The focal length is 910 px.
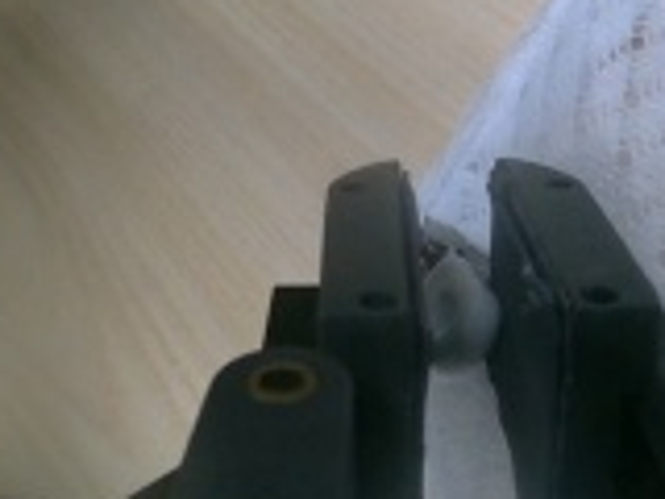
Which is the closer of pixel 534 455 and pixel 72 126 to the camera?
pixel 534 455

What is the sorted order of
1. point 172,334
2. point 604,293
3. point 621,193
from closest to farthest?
point 604,293 < point 621,193 < point 172,334

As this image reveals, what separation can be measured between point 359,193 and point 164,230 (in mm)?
83

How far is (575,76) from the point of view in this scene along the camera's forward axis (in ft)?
0.41

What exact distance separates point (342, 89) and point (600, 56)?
45 millimetres

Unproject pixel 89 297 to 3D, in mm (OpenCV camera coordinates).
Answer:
(-48, 9, 183)

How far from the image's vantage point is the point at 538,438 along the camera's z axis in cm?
8.0

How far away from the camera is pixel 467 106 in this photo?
13.5cm

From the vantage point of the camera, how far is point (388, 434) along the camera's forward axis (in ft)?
0.24

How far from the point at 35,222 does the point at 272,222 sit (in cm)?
7.0

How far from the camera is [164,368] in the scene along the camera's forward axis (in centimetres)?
16.6

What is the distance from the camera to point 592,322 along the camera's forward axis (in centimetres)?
7.1

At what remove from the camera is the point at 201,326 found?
0.16m

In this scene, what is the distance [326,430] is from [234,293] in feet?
0.32

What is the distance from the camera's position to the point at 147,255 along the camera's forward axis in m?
0.17

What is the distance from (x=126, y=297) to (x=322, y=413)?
119 mm

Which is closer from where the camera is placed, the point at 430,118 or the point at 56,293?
the point at 430,118

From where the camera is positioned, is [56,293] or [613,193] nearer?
[613,193]

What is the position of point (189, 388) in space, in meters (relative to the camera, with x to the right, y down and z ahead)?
(-0.025, 0.024, 0.161)

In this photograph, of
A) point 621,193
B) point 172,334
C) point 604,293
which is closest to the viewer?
point 604,293

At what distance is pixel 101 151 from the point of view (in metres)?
0.19

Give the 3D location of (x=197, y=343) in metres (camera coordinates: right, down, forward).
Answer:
(-0.024, 0.016, 0.162)
